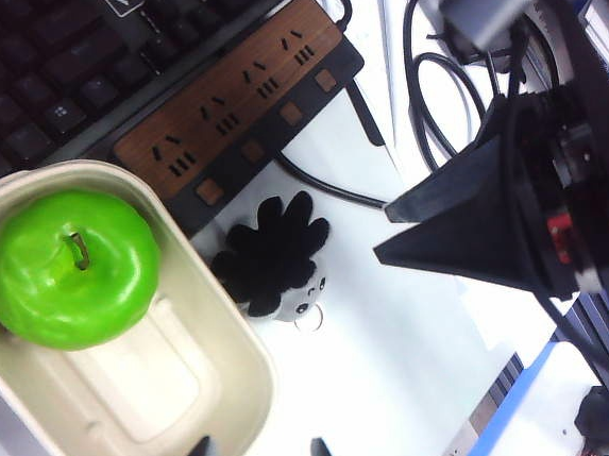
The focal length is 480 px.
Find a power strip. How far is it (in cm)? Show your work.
Pixel: (217, 133)
Endpoints: (207, 70), (277, 150)
Size in pixels = √((277 - 207)² + (150 - 70)²) = 106 px
True size ≈ 6.7 cm
Distance from the camera = focal length · true size / size in pixels = 480 · 6.7 / 106 = 30.3 cm
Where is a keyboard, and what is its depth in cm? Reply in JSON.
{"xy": [58, 69], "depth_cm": 25.8}
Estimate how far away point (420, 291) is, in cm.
41.6
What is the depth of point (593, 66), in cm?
17.7
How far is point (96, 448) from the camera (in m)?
0.268
